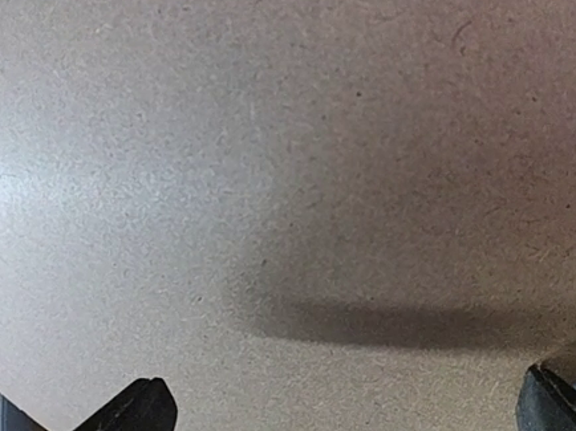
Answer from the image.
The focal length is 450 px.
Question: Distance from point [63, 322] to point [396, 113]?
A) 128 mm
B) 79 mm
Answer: A

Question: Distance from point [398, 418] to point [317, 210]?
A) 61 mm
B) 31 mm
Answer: A

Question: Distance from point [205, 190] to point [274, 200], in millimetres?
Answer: 15 mm

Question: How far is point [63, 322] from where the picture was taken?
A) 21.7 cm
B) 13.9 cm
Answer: B

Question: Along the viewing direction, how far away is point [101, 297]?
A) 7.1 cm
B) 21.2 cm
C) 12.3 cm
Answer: C

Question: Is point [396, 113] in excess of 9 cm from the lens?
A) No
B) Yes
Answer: A

